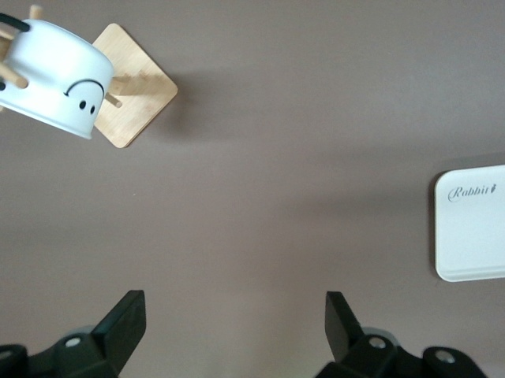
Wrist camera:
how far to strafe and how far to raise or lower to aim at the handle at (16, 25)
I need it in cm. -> Left by 19.8 cm; up by 19.9 cm.
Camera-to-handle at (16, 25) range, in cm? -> 26.6 cm.
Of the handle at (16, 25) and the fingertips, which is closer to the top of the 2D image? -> The handle at (16, 25).
